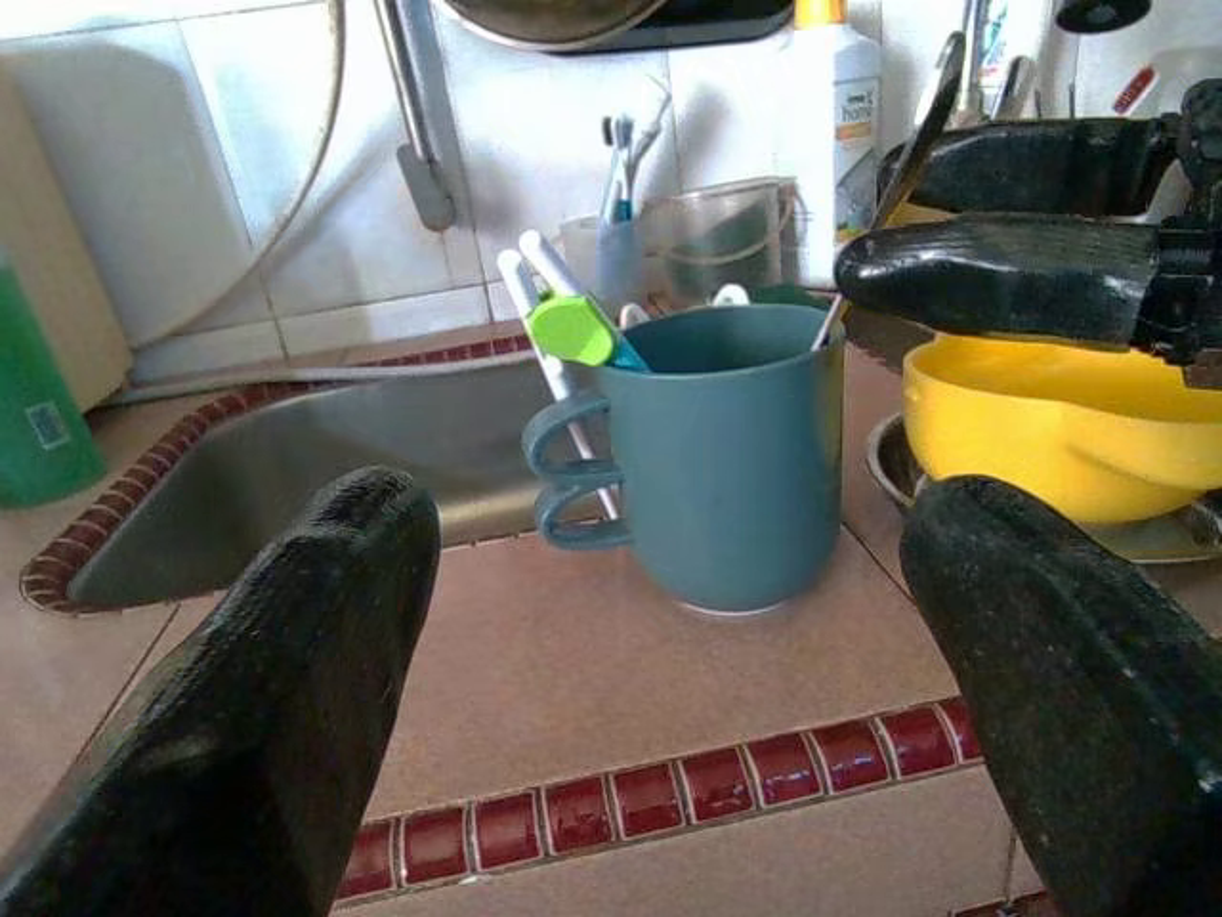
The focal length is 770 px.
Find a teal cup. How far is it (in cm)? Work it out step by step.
Pixel: (722, 463)
Edge pixels: (525, 453), (838, 462)
Apparent span = √((838 − 525)² + (462 − 453)²) = 313 px
Actual span ≈ 10.6 cm
Depth = focal length × actual span / apparent span = 770 × 10.6 / 313 = 26.1 cm
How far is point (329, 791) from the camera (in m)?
0.070
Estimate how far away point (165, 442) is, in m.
0.539
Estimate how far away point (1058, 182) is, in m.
0.208
